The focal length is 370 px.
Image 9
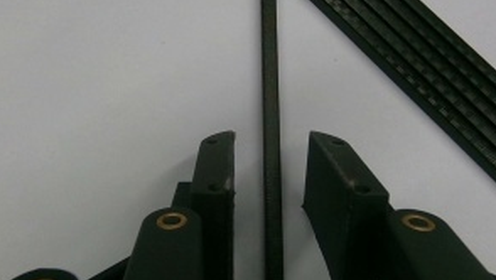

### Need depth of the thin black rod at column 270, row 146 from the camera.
12.1 centimeters

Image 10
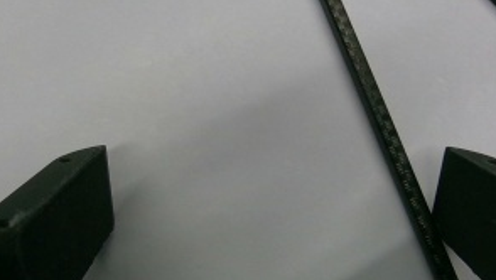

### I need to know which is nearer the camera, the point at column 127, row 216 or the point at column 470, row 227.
The point at column 470, row 227

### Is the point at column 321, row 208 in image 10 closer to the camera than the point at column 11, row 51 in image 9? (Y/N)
Y

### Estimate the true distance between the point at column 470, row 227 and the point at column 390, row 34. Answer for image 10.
6.9 centimeters

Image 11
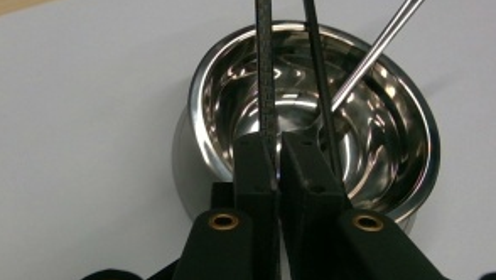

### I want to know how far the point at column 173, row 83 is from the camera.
25.3 centimeters

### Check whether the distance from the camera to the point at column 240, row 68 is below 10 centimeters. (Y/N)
N

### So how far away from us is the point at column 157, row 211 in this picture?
20.5 centimeters

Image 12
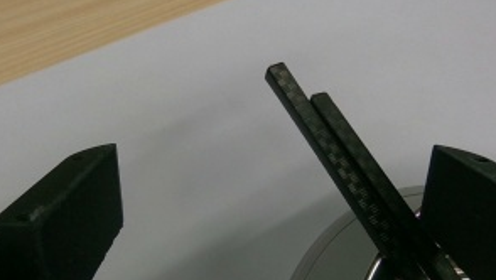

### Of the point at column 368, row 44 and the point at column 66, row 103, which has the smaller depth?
The point at column 66, row 103

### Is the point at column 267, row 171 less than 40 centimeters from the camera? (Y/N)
Y

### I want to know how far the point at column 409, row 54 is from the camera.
19.8 centimeters

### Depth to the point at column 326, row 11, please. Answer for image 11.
32.4 centimeters

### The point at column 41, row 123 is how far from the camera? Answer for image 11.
22.0 centimeters

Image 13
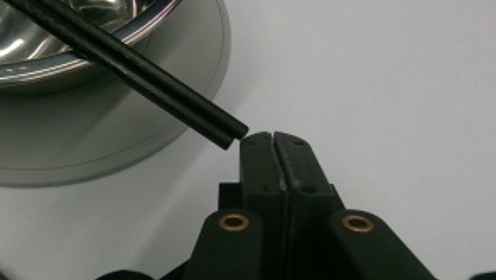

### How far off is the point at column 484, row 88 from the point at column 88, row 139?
19.9 centimeters

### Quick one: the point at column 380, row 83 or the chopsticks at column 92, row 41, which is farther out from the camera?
The point at column 380, row 83

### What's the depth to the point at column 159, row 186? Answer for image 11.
21.2 centimeters

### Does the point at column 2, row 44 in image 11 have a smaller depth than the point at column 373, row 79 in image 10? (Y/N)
N

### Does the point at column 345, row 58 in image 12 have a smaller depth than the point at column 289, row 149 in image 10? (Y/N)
N

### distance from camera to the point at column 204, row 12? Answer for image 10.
12.5 centimeters

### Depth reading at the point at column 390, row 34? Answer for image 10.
12.3 centimeters

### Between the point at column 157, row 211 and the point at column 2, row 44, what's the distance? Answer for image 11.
16.3 centimeters

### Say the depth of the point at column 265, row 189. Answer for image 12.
15.8 centimeters

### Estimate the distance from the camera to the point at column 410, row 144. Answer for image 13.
17.3 centimeters

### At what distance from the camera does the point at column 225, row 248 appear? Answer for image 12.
14.6 centimeters

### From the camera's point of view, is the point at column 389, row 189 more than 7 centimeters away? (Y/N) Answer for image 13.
Y

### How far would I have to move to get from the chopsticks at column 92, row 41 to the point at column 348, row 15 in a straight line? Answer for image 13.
14.9 centimeters

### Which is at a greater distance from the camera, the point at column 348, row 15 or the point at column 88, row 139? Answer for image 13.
The point at column 348, row 15

